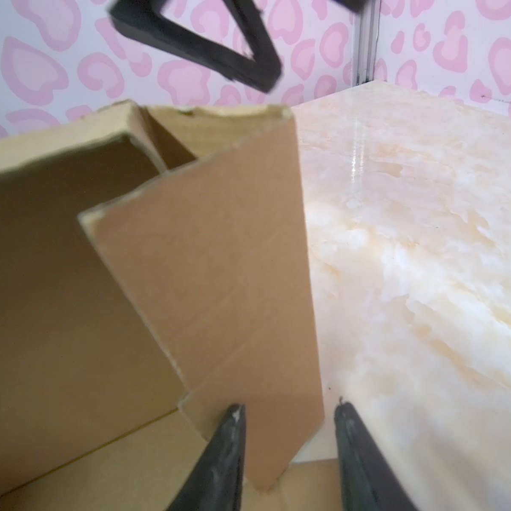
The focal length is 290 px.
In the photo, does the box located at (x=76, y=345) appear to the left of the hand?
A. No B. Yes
B. Yes

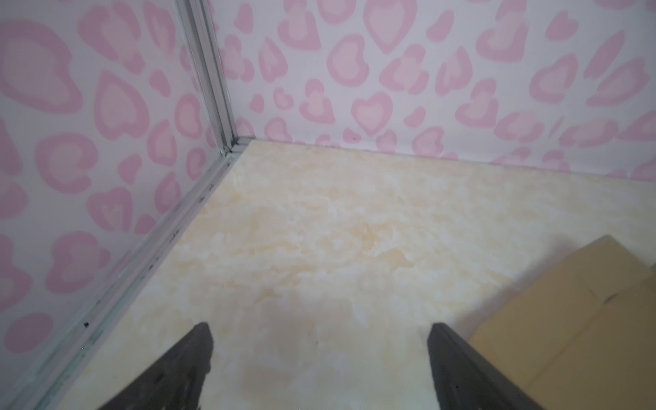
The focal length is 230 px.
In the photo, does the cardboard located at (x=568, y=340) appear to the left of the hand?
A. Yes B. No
B. No

